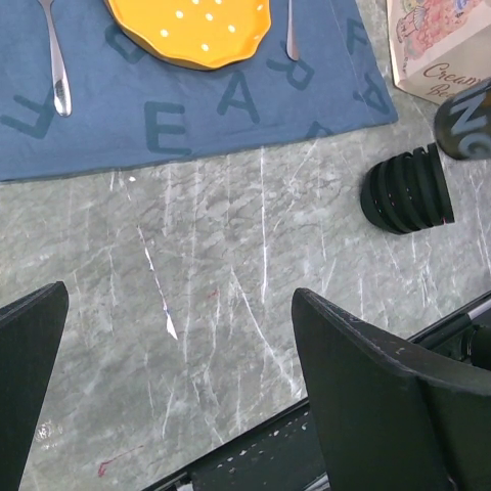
Is the fork at (59, 79) less than 0.16m from where the fingers end?
No.
